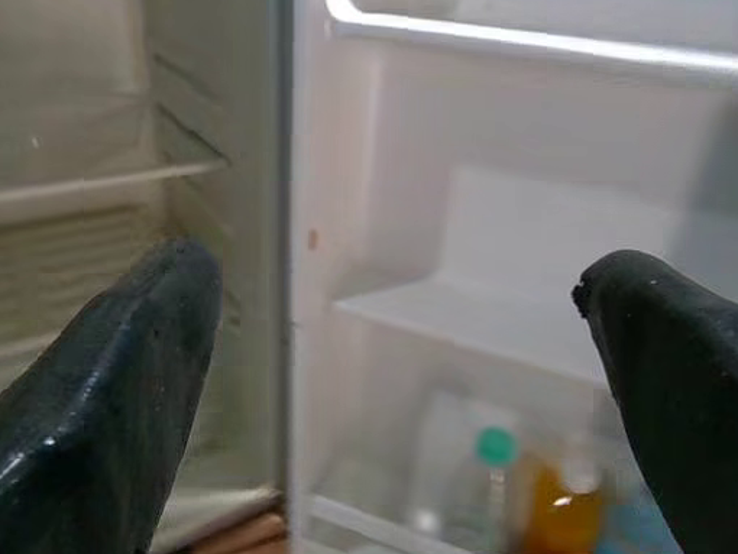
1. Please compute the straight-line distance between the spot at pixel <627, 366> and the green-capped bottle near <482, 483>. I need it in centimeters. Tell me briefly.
Just about 45.8 centimetres.
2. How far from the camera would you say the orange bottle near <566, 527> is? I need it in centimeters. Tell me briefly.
Roughly 47.6 centimetres from the viewpoint.
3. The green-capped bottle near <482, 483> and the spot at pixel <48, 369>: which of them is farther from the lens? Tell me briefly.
The green-capped bottle near <482, 483>, I'd say.
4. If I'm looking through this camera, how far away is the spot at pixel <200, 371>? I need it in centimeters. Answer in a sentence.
Its depth is about 9.2 centimetres.
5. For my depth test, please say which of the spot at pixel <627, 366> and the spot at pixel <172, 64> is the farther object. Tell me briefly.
the spot at pixel <172, 64>
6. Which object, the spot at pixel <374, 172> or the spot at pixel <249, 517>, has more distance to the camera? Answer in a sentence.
The spot at pixel <249, 517> is more distant.
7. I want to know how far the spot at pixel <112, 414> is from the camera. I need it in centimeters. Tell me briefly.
Maybe 6.3 centimetres.
